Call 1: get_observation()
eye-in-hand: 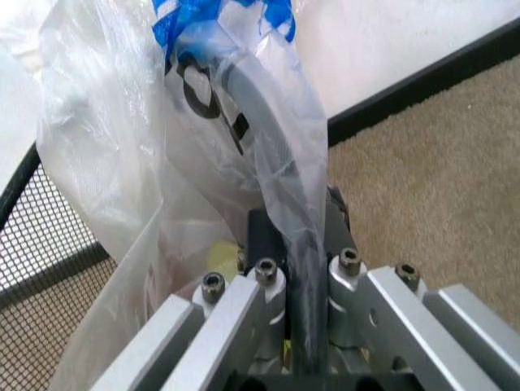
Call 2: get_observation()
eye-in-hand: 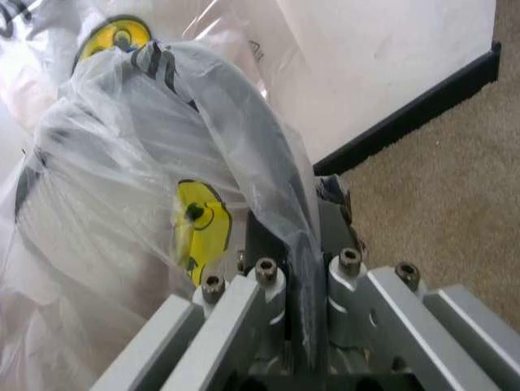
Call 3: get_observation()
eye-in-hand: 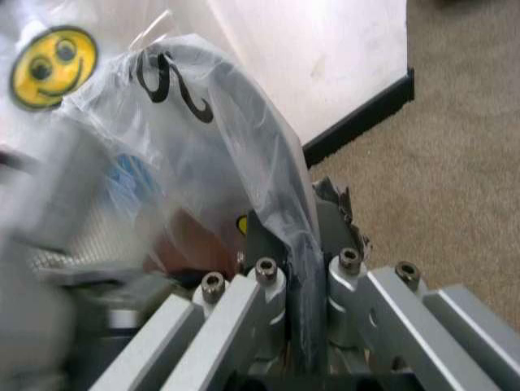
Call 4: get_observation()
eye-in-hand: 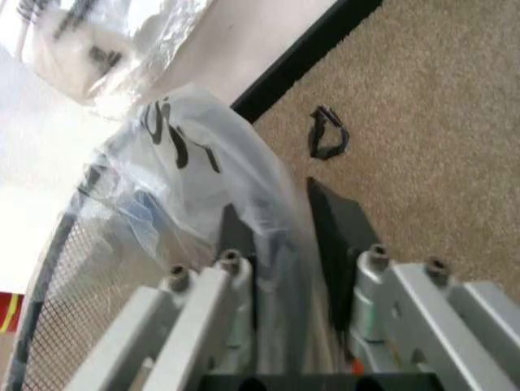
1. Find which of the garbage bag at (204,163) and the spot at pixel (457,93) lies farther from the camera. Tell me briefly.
The spot at pixel (457,93).
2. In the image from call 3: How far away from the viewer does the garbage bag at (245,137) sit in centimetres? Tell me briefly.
Estimated at 10.6 centimeters.
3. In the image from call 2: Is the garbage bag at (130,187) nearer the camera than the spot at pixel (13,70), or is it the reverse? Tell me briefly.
Should be the garbage bag at (130,187).
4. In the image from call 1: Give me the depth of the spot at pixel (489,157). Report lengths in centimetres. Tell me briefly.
It's about 38.5 centimeters away.
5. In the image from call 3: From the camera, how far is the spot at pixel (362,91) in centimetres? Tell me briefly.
Roughly 52.5 centimeters from the viewpoint.
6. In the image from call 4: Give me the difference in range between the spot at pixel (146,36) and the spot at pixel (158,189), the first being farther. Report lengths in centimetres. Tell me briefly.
Roughly 13.7 centimeters farther from the camera.
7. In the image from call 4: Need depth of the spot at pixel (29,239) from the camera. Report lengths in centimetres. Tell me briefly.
I'd estimate 58.5 centimeters.
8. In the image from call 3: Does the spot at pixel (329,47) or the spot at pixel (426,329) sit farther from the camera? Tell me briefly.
The spot at pixel (329,47) is more distant.
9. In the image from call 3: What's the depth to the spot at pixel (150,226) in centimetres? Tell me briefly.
I'd estimate 16.2 centimeters.
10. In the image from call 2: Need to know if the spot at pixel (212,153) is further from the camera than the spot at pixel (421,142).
no
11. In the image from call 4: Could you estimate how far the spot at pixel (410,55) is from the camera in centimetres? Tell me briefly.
35.7 centimeters.
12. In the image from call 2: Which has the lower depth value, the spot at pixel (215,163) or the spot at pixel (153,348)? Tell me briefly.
Going with the spot at pixel (153,348).
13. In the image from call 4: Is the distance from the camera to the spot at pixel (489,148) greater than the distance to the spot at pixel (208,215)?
yes
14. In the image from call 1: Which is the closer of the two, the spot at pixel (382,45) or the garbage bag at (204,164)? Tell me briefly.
The garbage bag at (204,164) is in front.
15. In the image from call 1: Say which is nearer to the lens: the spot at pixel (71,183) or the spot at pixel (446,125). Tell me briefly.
Pretty sure it's the spot at pixel (71,183).
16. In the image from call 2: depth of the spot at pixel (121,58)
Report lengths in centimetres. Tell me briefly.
It's about 14.4 centimeters away.
